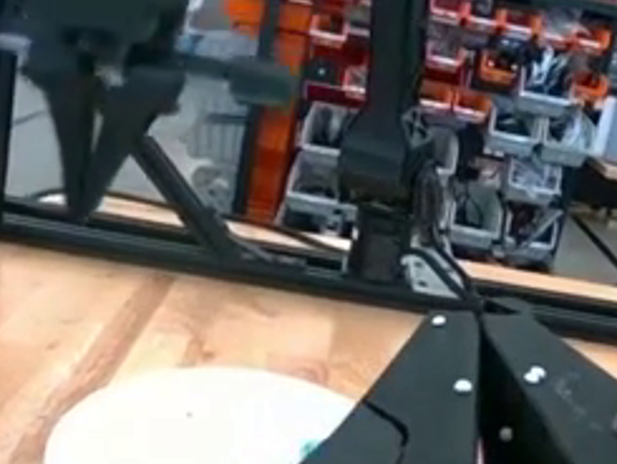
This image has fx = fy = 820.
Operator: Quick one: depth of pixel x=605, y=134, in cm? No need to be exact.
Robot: Maybe 218 centimetres.
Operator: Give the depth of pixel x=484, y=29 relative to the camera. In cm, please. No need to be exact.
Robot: I'd say 210 centimetres.
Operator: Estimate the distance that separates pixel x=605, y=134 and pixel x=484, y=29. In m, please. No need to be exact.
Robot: That's roughly 0.46 metres.
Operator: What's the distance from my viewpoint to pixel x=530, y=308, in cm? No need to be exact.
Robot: Looks like 74 centimetres.
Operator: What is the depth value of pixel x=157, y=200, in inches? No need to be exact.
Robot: About 33 inches from the camera.
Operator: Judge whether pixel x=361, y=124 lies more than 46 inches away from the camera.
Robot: No.
